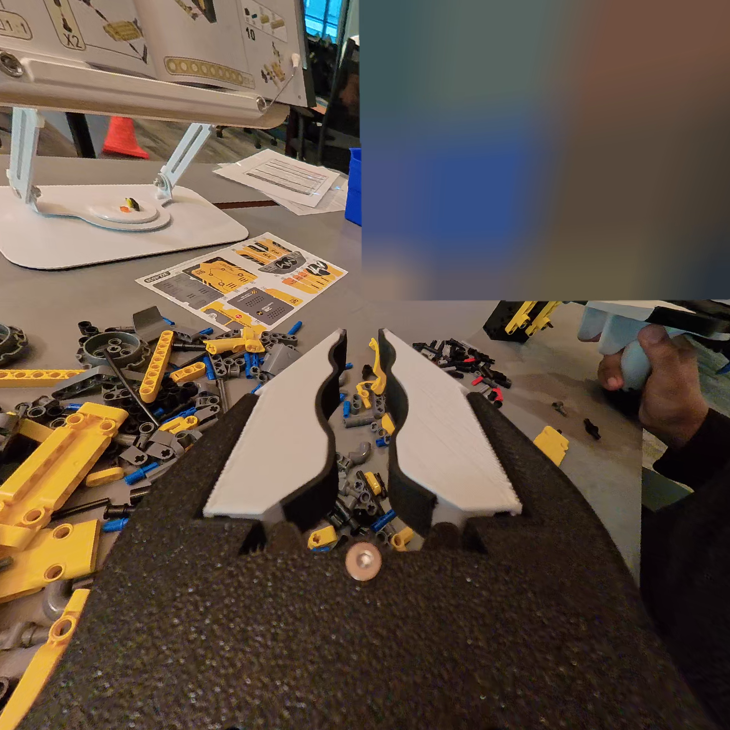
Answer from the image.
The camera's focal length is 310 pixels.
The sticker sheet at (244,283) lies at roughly 0.328 m from the camera.
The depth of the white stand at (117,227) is 0.321 m.
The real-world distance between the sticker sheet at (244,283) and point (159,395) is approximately 0.166 m.
